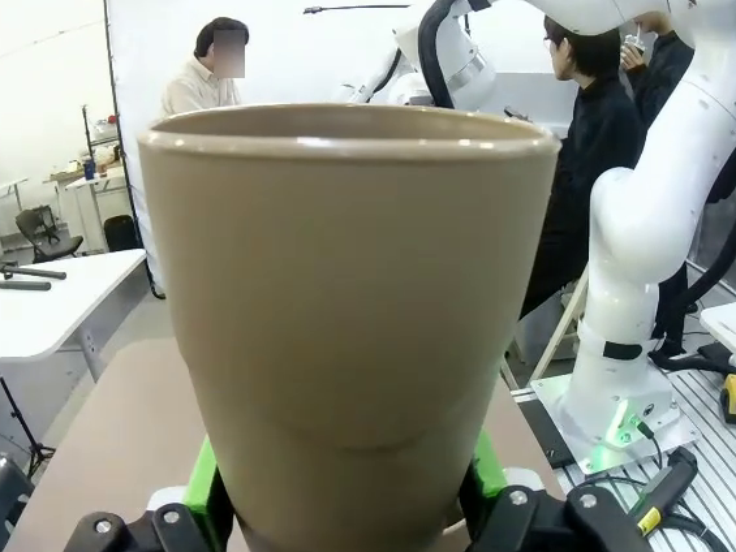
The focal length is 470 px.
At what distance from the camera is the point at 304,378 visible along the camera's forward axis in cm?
6.9

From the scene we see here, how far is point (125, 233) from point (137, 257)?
246.8 cm

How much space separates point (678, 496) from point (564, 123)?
5.777 ft

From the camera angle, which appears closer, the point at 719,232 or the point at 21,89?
the point at 719,232

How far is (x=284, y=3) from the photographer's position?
2.607 meters

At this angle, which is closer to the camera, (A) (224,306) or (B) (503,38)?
(A) (224,306)

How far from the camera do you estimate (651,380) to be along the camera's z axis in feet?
2.042

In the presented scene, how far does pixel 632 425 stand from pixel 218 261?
0.730 meters

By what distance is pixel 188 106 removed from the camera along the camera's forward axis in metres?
1.818

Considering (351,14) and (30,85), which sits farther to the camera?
(30,85)

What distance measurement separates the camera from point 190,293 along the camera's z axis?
68 mm

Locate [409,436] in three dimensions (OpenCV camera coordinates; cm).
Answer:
(0.7, 2.8, 7.8)

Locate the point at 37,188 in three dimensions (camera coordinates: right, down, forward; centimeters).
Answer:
(-326.9, -89.0, 381.4)

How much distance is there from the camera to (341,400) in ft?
0.232

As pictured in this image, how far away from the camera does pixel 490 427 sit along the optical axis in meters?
0.515

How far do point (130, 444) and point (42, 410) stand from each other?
6.527 feet

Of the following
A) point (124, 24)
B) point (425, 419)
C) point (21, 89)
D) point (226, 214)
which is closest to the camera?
point (226, 214)

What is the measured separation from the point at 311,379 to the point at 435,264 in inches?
0.99

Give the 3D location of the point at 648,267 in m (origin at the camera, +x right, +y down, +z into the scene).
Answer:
(0.330, -0.011, 0.489)

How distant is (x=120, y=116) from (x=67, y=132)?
65.02 inches

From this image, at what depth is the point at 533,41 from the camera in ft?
8.058

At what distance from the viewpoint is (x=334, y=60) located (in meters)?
2.701

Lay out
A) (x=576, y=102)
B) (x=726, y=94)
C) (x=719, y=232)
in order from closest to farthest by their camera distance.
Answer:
1. (x=726, y=94)
2. (x=576, y=102)
3. (x=719, y=232)
